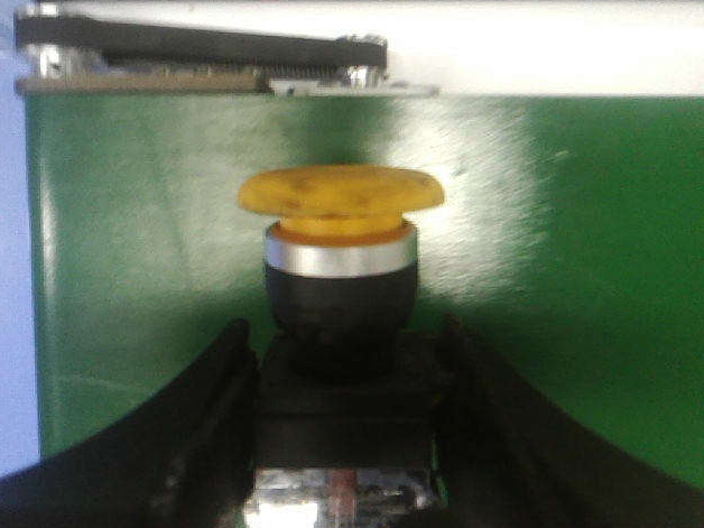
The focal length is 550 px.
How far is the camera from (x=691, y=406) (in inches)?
5.98

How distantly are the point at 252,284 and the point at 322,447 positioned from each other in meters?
0.06

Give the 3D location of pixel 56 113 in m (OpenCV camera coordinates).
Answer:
(-0.076, -0.039, 0.141)

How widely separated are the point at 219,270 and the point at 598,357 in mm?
104

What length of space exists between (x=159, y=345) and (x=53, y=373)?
1.16 inches

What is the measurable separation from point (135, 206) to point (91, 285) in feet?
0.08

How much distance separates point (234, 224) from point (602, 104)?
0.10 metres

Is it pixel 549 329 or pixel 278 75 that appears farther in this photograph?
pixel 278 75

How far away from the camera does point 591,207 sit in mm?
145

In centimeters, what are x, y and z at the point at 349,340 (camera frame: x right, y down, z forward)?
(-0.1, 1.4, 10.3)

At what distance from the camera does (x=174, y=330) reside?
0.15 meters

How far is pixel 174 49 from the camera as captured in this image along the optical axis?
167mm

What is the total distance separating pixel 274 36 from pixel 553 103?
0.09m

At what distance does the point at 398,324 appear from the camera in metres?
0.11

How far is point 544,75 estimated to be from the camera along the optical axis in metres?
0.19

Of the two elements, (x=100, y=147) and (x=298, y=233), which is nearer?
(x=298, y=233)

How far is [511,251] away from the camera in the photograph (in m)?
0.15

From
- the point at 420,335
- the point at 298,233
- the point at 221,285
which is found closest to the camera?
the point at 298,233

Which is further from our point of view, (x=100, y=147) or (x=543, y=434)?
(x=100, y=147)

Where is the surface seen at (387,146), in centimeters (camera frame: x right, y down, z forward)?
(0.9, -3.1, 14.3)

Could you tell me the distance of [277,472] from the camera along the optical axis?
0.11 meters

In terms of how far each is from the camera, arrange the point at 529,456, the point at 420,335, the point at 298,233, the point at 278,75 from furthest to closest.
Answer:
the point at 278,75, the point at 420,335, the point at 298,233, the point at 529,456

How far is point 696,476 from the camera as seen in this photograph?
0.507 feet
